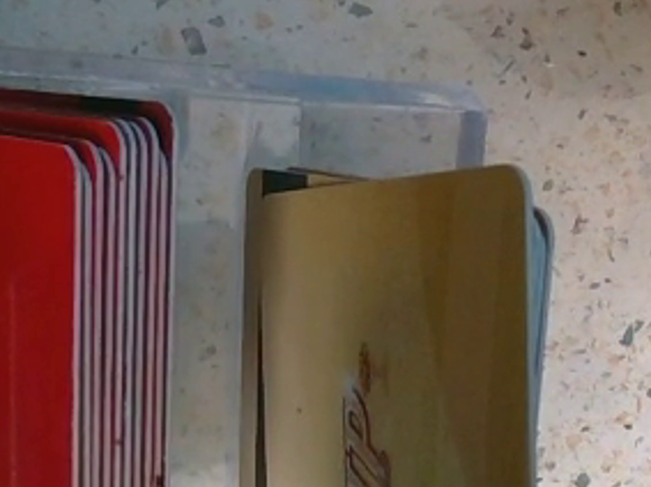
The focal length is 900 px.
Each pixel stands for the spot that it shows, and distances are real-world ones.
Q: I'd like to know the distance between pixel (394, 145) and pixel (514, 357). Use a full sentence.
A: Measured in 3D, the distance from pixel (394, 145) to pixel (514, 357) is 9.3 cm.
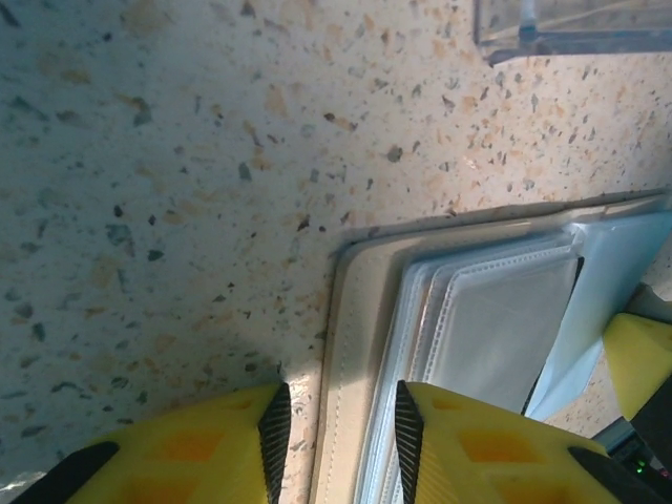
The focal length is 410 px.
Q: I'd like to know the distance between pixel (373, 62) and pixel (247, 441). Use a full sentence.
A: Measured in 3D, the distance from pixel (373, 62) to pixel (247, 441) is 6.6 cm.
